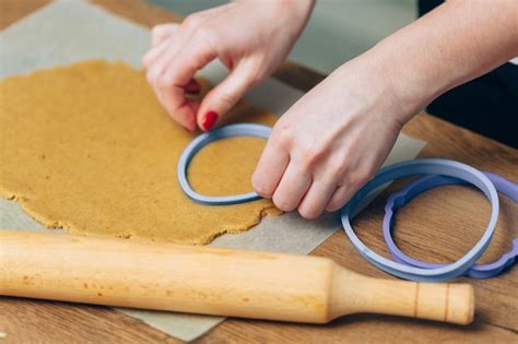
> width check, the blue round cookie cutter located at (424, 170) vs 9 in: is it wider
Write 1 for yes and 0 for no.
0
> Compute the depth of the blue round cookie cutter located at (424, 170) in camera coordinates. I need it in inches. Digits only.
33.4
